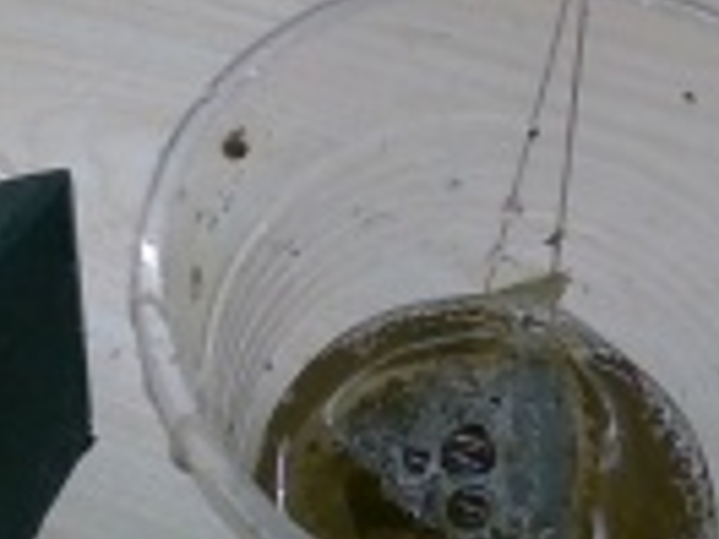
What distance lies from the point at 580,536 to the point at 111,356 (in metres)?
0.099

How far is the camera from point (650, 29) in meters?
0.108

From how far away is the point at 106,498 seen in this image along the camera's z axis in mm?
186

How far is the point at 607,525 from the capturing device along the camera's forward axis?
0.414 ft

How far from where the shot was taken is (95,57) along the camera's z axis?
236 millimetres

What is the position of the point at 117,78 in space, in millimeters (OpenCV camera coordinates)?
(-47, -38, 233)

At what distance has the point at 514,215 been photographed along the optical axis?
0.134m

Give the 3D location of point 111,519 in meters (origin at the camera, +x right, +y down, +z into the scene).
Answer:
(-0.037, 0.037, 0.184)

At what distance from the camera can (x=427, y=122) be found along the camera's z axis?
0.119 m

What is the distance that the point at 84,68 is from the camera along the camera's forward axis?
234 mm

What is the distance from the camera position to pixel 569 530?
125 millimetres

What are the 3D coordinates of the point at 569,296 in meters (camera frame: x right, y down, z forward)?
(0.025, 0.003, 0.142)

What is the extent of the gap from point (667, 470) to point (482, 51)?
0.051 metres

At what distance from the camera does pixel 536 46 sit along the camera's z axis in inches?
4.62

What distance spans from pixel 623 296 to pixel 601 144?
2.3 centimetres
